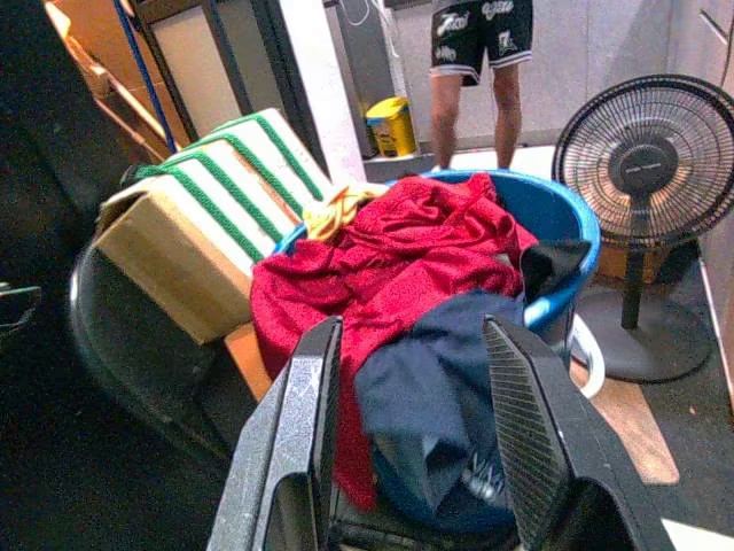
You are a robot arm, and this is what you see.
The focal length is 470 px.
Input: Checking: how far is the point at (x=539, y=301) from my camera right now?
[A] 14 centimeters [B] 29 centimeters [C] 6 centimeters [D] 3 centimeters
Output: [B]
Input: Checking: how far is the point at (x=301, y=91) from my camera right now?
[A] 115 centimeters [B] 164 centimeters [C] 233 centimeters
Output: [A]
Input: Checking: how far is the point at (x=703, y=482) from my camera right now?
[A] 13 centimeters [B] 79 centimeters [C] 43 centimeters [D] 23 centimeters
Output: [B]
Input: Checking: how far is the point at (x=270, y=223) from my camera right now?
[A] 25 centimeters [B] 50 centimeters
Output: [B]
